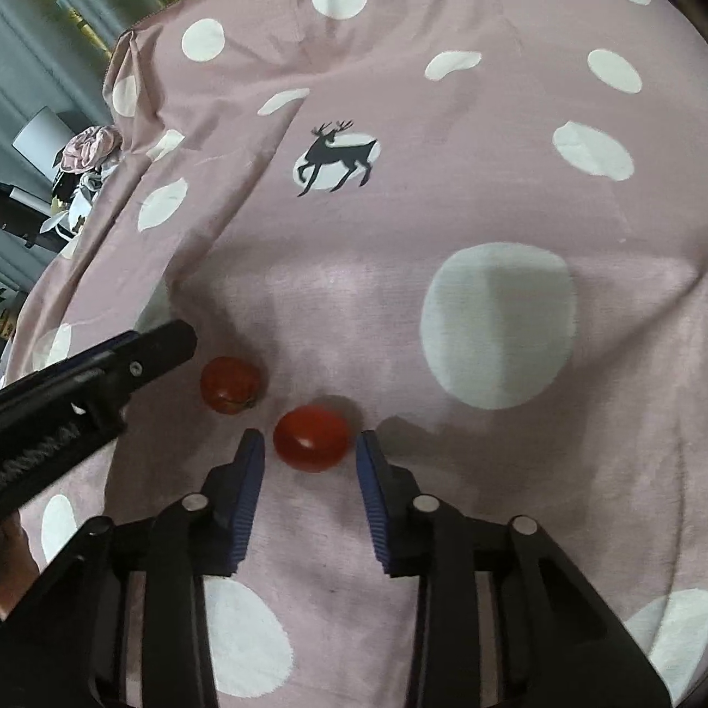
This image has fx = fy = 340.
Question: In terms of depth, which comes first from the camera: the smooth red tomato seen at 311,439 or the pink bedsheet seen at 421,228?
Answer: The smooth red tomato

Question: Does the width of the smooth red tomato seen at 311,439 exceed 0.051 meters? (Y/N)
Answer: N

